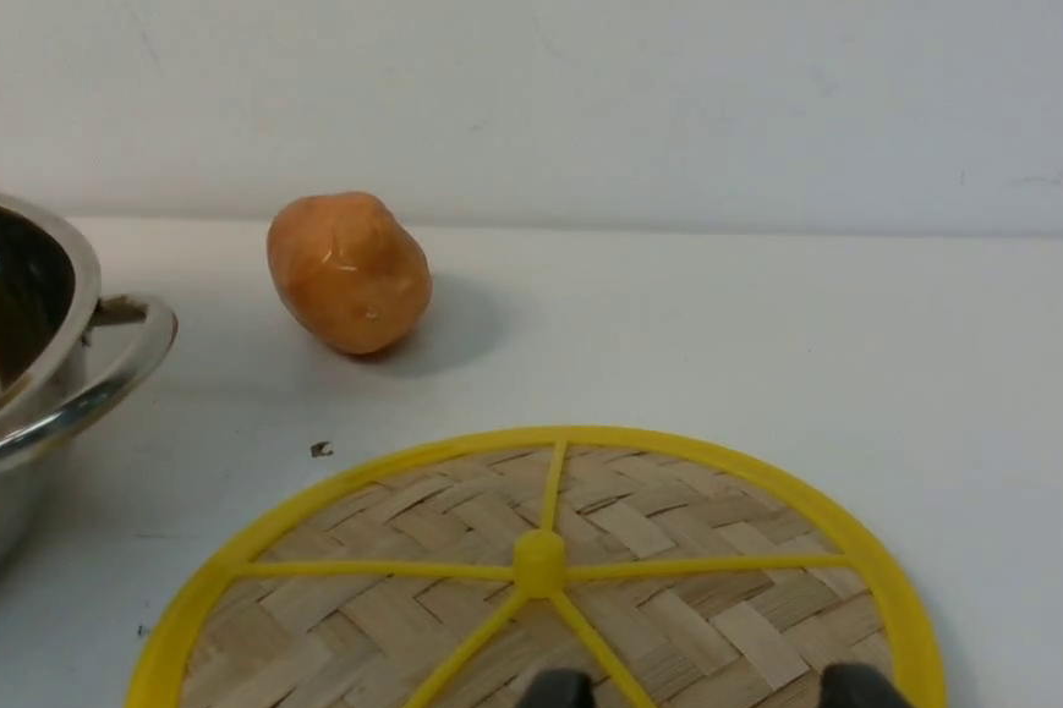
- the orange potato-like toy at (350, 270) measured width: 0.072 meters
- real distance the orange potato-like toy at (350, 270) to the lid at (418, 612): 0.175 meters
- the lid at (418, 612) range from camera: 0.314 meters
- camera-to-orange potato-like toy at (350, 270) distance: 0.432 meters
